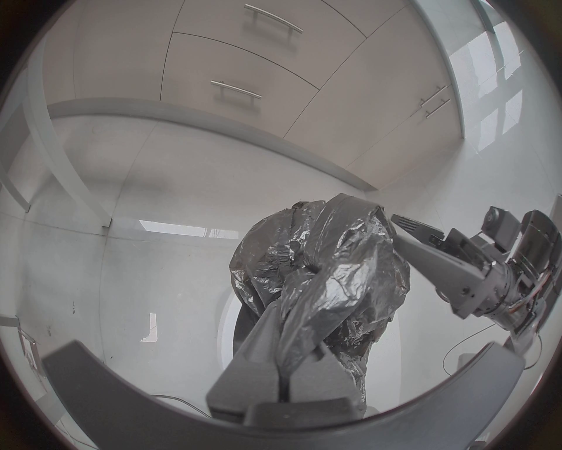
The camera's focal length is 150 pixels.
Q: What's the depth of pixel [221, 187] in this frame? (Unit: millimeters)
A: ~448 millimeters
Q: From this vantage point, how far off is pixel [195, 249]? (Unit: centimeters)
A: ~34.4 centimeters
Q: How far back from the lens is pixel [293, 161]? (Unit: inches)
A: ~27.7 inches
